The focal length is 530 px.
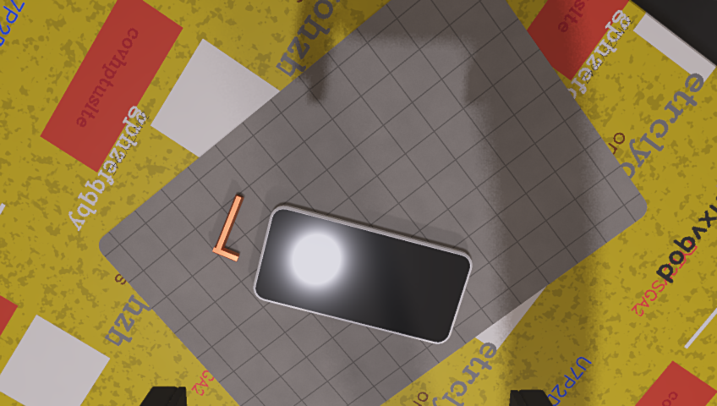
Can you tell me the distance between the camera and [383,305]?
408 millimetres

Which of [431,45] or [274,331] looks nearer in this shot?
[431,45]

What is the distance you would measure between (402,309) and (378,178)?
103mm

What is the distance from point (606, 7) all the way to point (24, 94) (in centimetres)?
42.8

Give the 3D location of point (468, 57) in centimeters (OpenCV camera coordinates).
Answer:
(8.0, -10.6, 38.3)

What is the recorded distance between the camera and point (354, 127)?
1.286ft

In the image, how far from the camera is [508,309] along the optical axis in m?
0.418

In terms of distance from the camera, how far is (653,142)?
0.396 metres

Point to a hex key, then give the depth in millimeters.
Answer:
(227, 229), 399 millimeters

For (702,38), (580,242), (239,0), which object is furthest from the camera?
(702,38)

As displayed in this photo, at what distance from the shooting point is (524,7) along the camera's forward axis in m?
0.378

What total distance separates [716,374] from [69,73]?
0.557m

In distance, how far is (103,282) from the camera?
41.3 cm

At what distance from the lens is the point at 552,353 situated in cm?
42.6

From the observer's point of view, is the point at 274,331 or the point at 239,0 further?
the point at 274,331

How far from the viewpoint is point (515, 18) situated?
37.9cm

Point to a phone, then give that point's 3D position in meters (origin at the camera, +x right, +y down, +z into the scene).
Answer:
(361, 274), at (0.002, 0.055, 0.404)

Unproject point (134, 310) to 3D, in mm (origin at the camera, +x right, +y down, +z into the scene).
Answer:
(-177, 85, 417)

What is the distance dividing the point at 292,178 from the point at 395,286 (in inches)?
4.49
